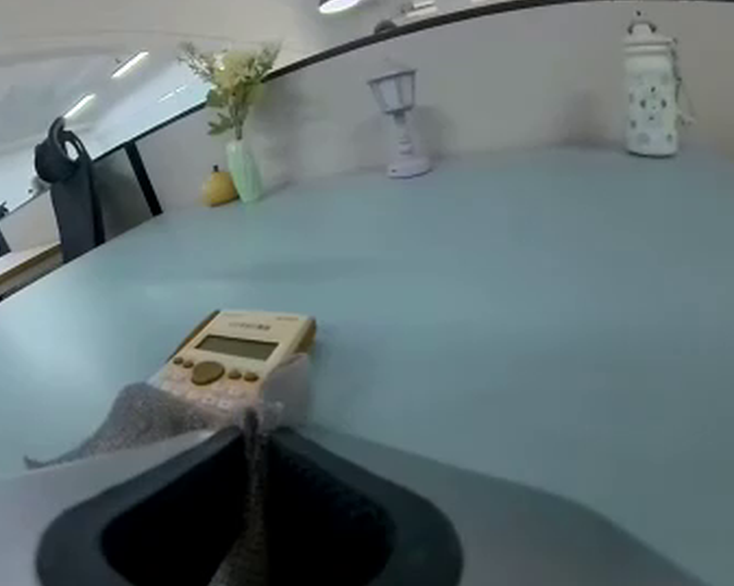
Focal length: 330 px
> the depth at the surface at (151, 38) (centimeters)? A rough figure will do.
Around 218 cm.
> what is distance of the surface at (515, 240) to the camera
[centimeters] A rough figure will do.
Around 28 cm.
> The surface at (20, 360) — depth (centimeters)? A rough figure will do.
Around 22 cm.
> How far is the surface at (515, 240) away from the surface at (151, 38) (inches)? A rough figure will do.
Around 149 in.
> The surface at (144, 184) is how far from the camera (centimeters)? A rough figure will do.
Around 81 cm.
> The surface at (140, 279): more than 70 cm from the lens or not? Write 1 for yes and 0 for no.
0
